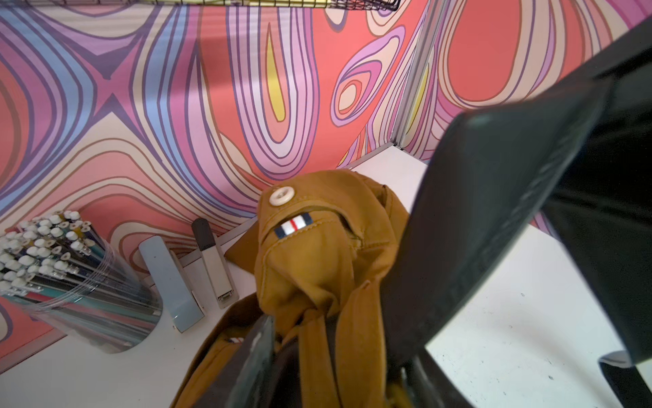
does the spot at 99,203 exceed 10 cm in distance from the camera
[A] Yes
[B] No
[A] Yes
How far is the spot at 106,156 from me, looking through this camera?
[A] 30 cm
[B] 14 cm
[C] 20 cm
[A] 30 cm
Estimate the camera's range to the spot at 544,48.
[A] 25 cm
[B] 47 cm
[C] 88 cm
[B] 47 cm
